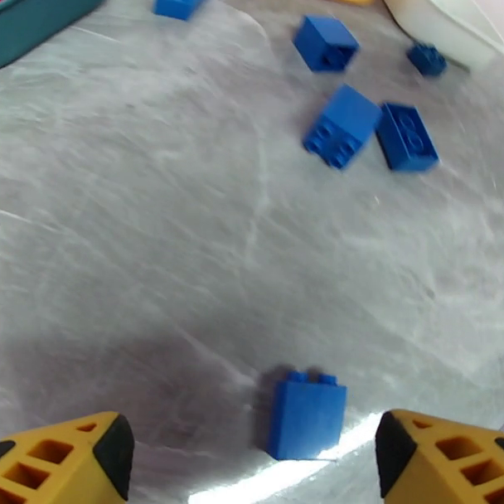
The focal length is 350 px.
Operator: Is the blue two-stud brick near <350, 118> horizontally offset to the right of the gripper?
Options: No | Yes
Robot: Yes
Operator: Which way — left or right — should the gripper slide to avoid the studded blue brick near <308, 408>?
Options: right | left
Robot: left
Operator: For the gripper to reach the blue two-stud brick near <350, 118>, is the correct image-space direction down or up?
Options: down | up
Robot: up
Operator: In the image, is the studded blue brick near <308, 408> up or down from the blue two-stud brick near <350, 118>?
Options: up | down
Robot: down
Operator: i'm wondering: would 11 centimeters forward leave the fingertips short of the blue two-stud brick near <350, 118>?
Options: No | Yes
Robot: Yes
